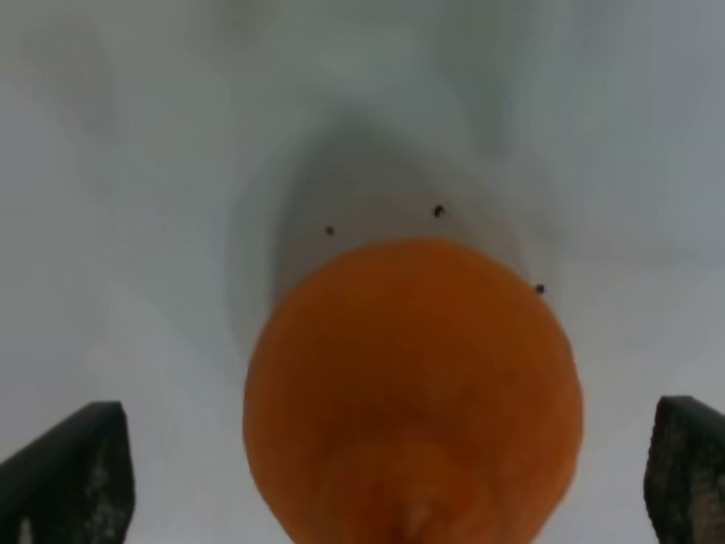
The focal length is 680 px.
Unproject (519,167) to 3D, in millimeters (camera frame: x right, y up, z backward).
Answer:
(41, 28, -174)

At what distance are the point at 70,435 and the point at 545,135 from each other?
0.127 m

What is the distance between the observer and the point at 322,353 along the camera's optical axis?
13.4 centimetres

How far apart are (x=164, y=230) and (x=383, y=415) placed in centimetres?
9.2

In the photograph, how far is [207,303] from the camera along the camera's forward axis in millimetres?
190

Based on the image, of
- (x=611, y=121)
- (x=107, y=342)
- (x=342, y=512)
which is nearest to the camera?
(x=342, y=512)

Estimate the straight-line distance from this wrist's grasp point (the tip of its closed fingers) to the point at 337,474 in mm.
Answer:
11

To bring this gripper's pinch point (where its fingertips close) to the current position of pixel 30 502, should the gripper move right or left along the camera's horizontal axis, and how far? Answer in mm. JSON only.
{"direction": "left", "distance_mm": 47}

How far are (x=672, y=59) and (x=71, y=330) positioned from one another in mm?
173

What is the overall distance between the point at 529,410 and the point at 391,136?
7.9 cm

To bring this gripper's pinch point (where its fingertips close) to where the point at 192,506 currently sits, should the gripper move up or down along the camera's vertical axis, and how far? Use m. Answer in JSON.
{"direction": "down", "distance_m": 0.039}

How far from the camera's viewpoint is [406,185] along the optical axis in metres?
0.178

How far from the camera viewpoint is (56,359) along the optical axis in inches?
7.82

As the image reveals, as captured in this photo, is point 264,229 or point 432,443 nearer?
point 432,443

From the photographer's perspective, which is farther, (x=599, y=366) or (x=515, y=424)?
(x=599, y=366)

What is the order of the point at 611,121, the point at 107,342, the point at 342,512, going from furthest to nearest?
the point at 107,342, the point at 611,121, the point at 342,512

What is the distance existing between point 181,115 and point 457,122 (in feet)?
0.232

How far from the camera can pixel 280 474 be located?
0.135 m

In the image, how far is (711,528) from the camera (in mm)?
100

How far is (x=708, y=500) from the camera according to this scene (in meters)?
0.101

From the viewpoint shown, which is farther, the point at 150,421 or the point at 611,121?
the point at 150,421

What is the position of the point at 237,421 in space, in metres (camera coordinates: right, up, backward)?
(-0.036, -0.042, -0.200)

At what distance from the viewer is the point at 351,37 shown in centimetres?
16.9

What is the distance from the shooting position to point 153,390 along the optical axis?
0.199 m

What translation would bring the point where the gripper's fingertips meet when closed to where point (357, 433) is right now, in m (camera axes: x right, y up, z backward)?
(-0.005, 0.002, -0.004)

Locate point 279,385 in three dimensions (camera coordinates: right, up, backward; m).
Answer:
(-0.016, -0.022, -0.138)

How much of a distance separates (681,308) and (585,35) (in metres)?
0.074
